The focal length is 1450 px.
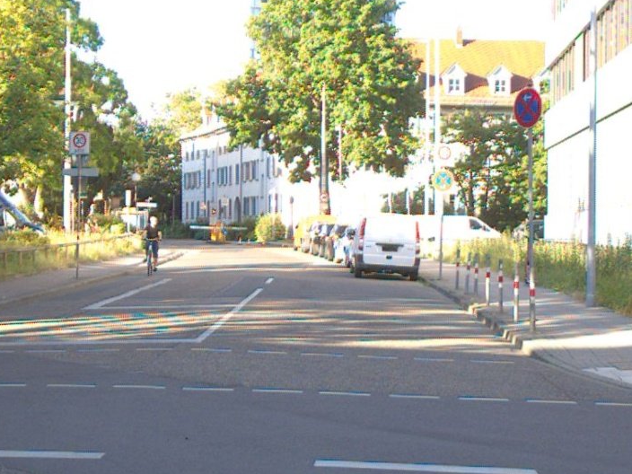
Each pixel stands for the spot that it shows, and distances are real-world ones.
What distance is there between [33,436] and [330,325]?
12738 millimetres

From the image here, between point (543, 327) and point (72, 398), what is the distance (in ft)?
35.1

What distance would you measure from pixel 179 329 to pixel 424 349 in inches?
167

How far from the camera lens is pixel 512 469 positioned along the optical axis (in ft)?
31.5

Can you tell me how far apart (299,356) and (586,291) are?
13761 mm

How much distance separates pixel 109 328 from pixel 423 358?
621 cm

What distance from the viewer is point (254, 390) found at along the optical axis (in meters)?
14.0

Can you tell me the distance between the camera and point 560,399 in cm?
1412

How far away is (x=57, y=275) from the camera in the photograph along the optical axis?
135ft

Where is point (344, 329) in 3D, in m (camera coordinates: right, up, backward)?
(0.43, -1.35, -22.05)

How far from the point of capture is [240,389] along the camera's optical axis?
14361 millimetres

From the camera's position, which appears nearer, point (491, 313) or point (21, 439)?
point (21, 439)

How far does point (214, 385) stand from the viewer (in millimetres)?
14271

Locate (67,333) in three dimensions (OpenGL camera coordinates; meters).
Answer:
(-3.73, -1.38, -21.64)

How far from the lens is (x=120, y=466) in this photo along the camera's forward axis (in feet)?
30.6

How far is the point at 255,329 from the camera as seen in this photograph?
21.9 meters

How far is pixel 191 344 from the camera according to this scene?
18816 millimetres

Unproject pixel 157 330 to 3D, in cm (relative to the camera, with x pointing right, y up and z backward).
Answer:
(-234, -132, -2134)

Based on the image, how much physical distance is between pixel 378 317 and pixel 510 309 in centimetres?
273
